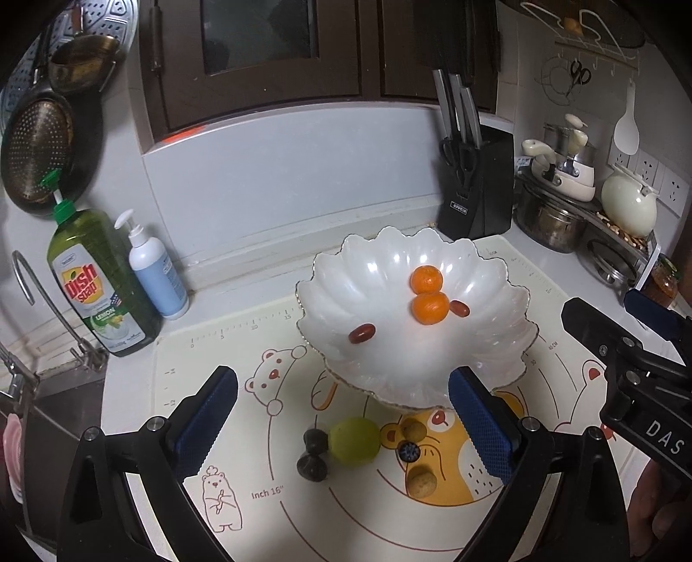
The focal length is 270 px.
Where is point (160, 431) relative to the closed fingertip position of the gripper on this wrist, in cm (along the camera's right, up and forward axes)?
(-5.7, -0.9, -7.0)

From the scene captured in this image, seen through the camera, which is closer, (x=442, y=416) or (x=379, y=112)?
(x=442, y=416)

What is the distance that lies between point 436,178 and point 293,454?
0.54 m

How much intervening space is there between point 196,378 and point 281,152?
34.0cm

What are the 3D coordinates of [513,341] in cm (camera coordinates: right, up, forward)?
(19.9, -5.6, 26.2)

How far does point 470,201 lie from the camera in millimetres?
428

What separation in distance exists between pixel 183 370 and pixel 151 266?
0.15 m

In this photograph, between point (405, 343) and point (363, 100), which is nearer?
point (405, 343)

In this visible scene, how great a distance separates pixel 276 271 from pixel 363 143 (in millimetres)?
263

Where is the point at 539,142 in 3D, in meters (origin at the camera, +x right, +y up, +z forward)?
(0.347, 0.266, 0.315)

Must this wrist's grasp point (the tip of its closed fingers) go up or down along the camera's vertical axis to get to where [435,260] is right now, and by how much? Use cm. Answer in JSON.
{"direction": "up", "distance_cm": 8.4}

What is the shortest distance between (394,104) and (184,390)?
555 mm

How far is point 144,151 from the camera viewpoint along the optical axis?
258mm

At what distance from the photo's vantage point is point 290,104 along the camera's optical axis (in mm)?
353

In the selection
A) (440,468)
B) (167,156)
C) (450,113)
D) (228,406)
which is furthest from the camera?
(450,113)

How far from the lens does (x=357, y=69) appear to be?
1.167 ft

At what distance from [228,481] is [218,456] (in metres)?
0.03

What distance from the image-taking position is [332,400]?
274 mm

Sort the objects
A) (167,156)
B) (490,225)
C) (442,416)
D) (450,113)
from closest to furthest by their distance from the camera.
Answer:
(442,416)
(167,156)
(450,113)
(490,225)

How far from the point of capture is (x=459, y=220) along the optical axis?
1.519 feet

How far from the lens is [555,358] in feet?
0.92

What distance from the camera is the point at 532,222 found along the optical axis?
1.595 feet

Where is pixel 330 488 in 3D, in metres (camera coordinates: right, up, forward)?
(-0.012, -0.184, 0.202)

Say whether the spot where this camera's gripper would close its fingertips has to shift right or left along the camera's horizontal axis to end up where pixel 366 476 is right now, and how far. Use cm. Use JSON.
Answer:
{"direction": "right", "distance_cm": 2.3}

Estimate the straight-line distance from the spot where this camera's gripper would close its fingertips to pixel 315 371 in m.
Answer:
0.18

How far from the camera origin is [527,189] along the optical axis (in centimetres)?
48.0

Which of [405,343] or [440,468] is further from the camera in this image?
[405,343]
